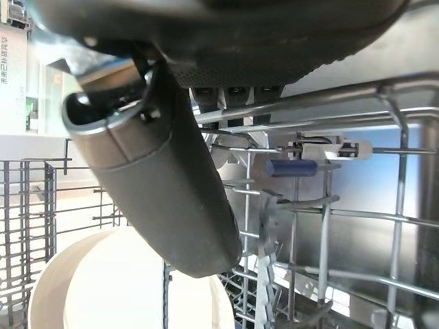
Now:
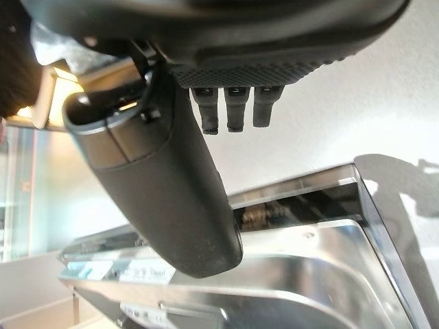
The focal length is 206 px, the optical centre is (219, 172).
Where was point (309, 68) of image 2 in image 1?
on the gripper
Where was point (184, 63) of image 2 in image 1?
on the gripper
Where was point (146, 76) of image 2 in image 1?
on the gripper
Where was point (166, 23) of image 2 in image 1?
on the gripper
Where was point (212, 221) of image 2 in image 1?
on the gripper
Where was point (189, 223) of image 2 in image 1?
on the gripper
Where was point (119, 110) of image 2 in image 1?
on the gripper
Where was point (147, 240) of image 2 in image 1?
on the gripper
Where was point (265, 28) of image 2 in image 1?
on the gripper
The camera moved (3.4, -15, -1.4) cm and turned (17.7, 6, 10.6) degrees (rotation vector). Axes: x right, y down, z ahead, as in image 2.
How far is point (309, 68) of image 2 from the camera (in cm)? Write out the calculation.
Match in image 1: it moves with the camera, so can't triangulate
Depth by eye ≈ 6.9 cm
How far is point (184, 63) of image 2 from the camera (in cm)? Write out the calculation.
Match in image 1: it moves with the camera, so can't triangulate
Depth by eye ≈ 5.7 cm
